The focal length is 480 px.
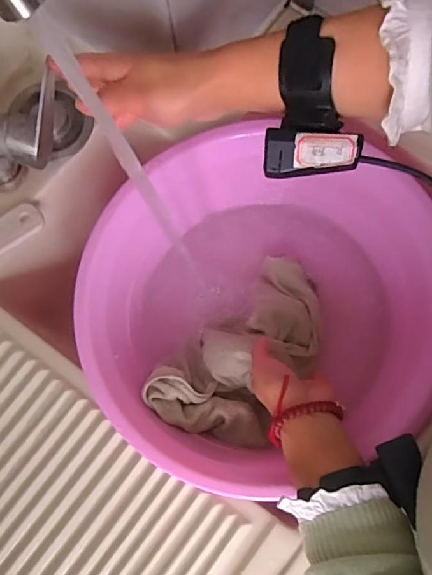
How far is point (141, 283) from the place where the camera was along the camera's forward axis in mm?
532

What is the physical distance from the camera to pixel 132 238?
51.1cm

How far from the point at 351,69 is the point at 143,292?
30.4 centimetres

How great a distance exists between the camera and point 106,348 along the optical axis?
1.502 feet

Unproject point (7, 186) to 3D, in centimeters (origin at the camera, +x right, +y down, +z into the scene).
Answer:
(-20.7, -9.0, 52.1)

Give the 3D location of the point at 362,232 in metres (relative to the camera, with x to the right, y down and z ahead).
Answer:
(0.163, -0.049, 0.527)

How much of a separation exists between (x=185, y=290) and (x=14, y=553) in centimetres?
30.9

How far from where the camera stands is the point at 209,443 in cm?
46.4

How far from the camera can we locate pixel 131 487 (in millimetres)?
426

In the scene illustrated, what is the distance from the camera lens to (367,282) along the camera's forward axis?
0.525 meters

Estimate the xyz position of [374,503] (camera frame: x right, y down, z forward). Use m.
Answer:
(0.117, 0.163, 0.319)

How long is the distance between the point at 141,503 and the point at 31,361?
6.81 inches

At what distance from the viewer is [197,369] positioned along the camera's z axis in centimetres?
51.4

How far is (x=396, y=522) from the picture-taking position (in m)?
0.314

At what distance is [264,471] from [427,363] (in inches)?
7.56

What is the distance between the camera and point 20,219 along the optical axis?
502mm
